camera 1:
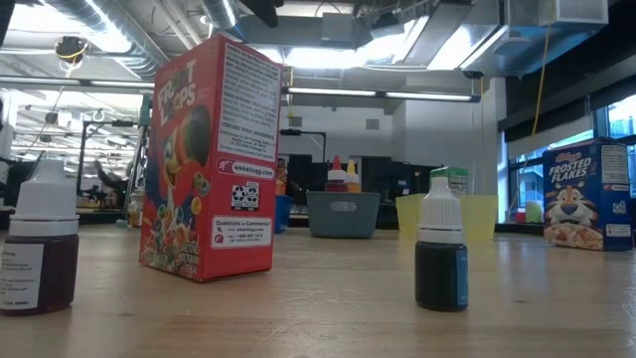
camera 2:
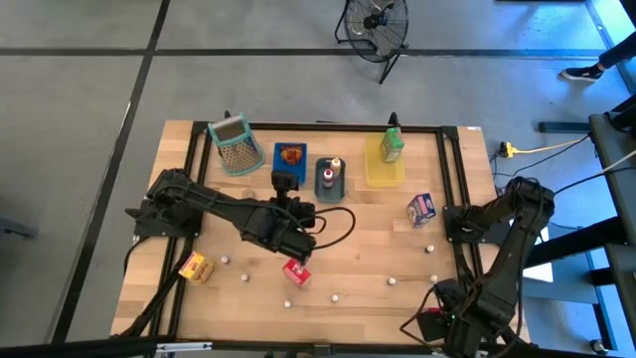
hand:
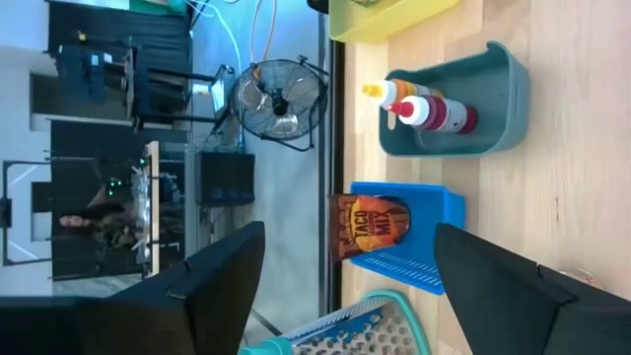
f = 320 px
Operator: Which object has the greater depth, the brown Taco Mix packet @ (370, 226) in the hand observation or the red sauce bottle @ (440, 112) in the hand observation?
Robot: the brown Taco Mix packet
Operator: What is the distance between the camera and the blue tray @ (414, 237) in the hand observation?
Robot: 42.3 cm
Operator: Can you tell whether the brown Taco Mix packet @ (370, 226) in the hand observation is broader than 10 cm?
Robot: no
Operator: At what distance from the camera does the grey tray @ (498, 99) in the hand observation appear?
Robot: 33.1 cm
